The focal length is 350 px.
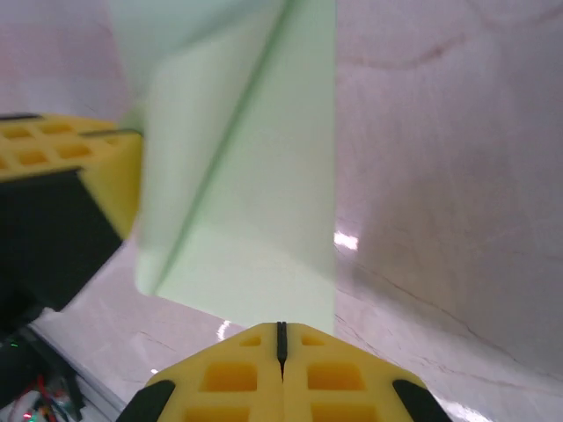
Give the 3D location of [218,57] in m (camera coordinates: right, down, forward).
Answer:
(-0.018, -0.048, 0.106)

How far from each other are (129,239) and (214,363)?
13.0 cm

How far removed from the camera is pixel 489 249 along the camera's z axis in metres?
0.08

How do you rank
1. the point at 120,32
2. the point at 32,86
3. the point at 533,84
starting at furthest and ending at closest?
1. the point at 32,86
2. the point at 120,32
3. the point at 533,84

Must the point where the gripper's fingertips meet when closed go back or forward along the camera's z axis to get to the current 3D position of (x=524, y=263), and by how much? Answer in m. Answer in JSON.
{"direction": "back", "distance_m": 0.017}

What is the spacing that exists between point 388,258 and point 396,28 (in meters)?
0.06

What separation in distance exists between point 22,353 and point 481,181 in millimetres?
467

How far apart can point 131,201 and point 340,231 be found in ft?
0.26

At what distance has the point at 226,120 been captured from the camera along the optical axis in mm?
114

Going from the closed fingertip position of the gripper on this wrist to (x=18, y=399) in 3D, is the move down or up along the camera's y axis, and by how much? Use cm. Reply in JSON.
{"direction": "down", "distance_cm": 16.9}

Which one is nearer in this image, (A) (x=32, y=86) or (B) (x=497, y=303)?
(B) (x=497, y=303)

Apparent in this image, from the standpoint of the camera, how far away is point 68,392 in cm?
34.7

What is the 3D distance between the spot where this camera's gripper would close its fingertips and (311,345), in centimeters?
1.6

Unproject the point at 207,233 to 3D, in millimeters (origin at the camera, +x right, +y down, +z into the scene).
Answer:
(-28, 9, 140)

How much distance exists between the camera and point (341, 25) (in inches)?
3.26

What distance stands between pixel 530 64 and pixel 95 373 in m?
0.35

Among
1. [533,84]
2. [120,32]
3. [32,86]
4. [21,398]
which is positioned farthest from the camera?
[21,398]

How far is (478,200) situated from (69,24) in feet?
0.58

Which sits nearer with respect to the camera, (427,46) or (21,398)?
(427,46)

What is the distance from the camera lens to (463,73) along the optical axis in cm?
7.1

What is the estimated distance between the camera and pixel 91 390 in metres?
0.32

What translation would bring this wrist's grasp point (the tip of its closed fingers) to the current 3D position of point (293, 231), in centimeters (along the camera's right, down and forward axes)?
(0.4, -2.9, 2.0)

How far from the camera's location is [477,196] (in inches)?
3.04

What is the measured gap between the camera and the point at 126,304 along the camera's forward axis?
211mm

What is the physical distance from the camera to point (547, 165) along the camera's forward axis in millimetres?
68

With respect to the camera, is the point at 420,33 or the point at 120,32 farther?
the point at 120,32

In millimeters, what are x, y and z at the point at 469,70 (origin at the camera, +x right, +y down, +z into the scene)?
(40, -29, 71)
